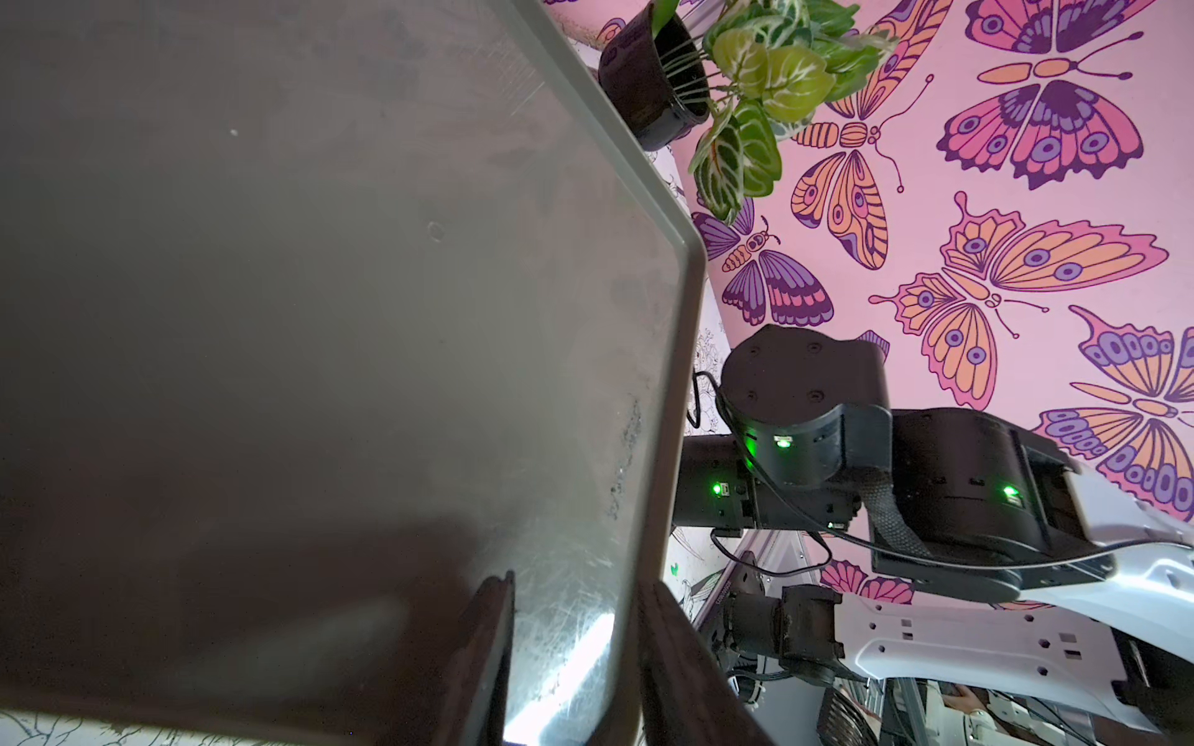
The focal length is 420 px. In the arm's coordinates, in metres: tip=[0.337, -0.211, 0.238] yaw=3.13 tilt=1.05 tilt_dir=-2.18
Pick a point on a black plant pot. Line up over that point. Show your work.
Black plant pot: at (632, 79)
Going straight down, the gripper lands at: (524, 591)
Gap right in the picture ≈ 0.124 m
Gap up in the picture ≈ 0.322 m
Picture right, in the arm's axes = (cos(yaw), sin(yaw)) = (cos(3.13), sin(3.13)) = (-1.000, 0.012)
Picture up, in the arm's axes = (-sin(yaw), cos(yaw)) = (-0.012, -1.000)
Move = gap right · picture right + gap up · picture up = 0.124 · (-1.000, 0.012) + 0.322 · (-0.012, -1.000) = (-0.128, -0.321) m
Goal = tip + move = (0.337, -0.211) + (-0.128, -0.321) = (0.209, -0.532) m
Distance to move = √((-0.128)² + (-0.321)²) = 0.346 m
Lined up before the move (within 0.02 m)? 0.346 ≥ 0.02, so no
